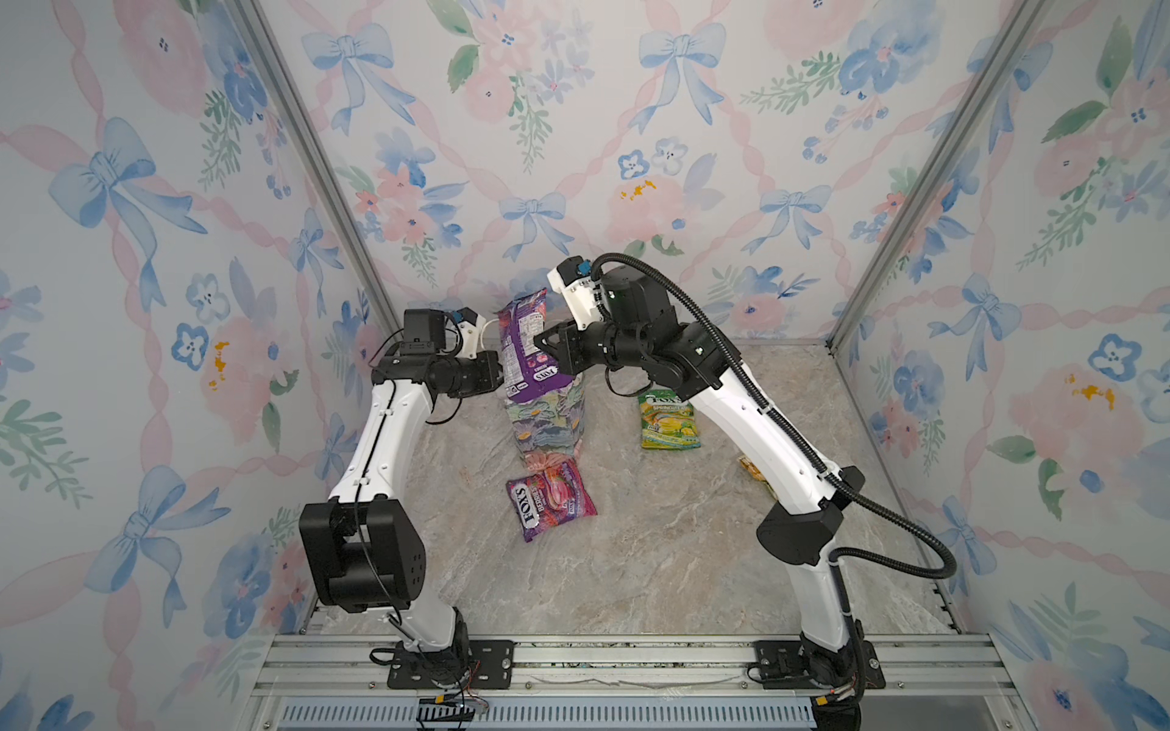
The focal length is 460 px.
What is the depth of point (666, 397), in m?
1.096
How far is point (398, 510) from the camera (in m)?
0.445
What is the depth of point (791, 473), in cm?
49.1
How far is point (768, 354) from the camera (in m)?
1.216
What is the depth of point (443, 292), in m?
1.153
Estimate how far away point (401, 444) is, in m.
0.511
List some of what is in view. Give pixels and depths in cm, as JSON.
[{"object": "purple Fox's candy bag", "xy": [553, 495], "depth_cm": 91.2}]
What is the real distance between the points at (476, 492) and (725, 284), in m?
0.771
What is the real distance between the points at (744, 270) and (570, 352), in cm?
69.2
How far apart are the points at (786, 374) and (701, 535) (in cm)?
50.7
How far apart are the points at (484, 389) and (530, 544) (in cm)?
33.3
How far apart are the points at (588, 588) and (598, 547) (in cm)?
7.6
